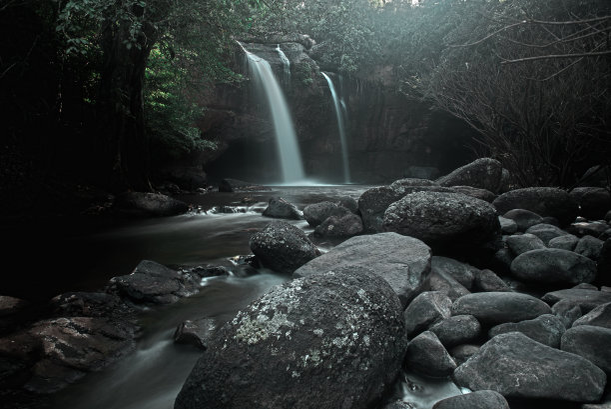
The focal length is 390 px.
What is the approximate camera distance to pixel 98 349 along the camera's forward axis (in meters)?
3.06

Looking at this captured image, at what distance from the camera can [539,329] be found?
2783 millimetres

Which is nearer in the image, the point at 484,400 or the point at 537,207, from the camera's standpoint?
the point at 484,400

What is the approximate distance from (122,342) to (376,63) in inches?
907

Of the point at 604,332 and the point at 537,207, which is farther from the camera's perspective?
the point at 537,207

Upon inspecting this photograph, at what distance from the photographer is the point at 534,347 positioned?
2428 millimetres

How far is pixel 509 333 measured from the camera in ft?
8.46

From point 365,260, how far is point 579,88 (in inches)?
305

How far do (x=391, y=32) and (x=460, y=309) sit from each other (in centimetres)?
2355

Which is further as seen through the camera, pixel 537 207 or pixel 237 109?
pixel 237 109

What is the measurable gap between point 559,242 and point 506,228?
2.85 ft

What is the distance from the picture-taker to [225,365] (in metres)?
2.06

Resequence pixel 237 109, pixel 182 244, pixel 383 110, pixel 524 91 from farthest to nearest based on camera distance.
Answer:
pixel 383 110
pixel 237 109
pixel 524 91
pixel 182 244

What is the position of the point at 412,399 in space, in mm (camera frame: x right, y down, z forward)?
(674, 1222, 2418)

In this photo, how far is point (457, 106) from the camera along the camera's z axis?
1261cm

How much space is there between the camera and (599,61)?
868cm

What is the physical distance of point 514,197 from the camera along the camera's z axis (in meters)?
7.62

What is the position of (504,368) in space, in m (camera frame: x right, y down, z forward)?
(1.21, 0.99, 2.34)

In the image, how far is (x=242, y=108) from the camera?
20.0 metres

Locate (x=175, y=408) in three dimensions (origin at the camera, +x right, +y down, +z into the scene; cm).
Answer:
(-72, 112, 212)

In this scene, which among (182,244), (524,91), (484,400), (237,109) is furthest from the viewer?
(237,109)

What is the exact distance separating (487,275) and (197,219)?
6.97 meters

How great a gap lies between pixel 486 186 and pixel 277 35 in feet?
56.4
